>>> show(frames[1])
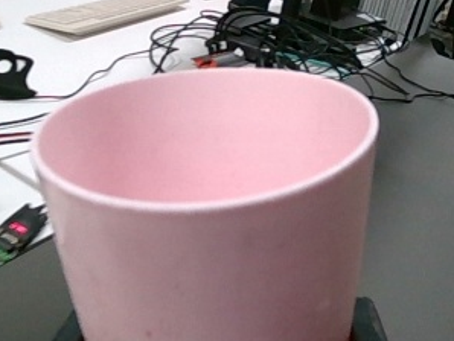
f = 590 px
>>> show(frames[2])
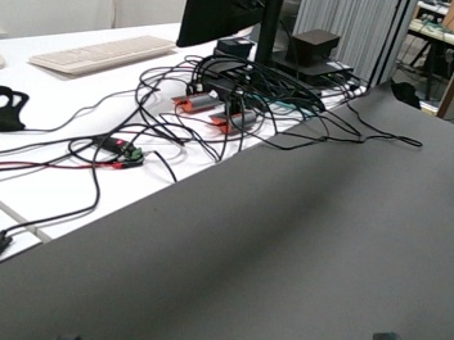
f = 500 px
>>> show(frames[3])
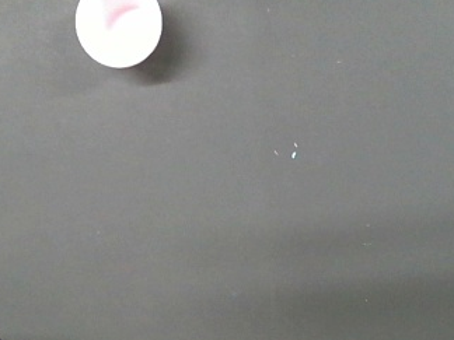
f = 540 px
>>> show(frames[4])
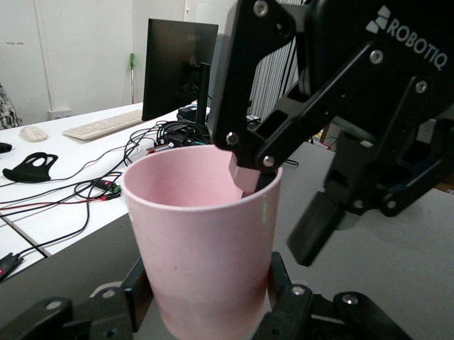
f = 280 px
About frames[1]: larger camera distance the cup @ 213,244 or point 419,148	point 419,148
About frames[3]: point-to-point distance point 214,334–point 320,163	22.4 centimetres
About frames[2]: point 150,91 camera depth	115.4 centimetres
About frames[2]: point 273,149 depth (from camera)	101.9 centimetres
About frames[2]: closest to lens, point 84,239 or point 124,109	point 84,239
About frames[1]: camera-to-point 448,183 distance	90.0 centimetres
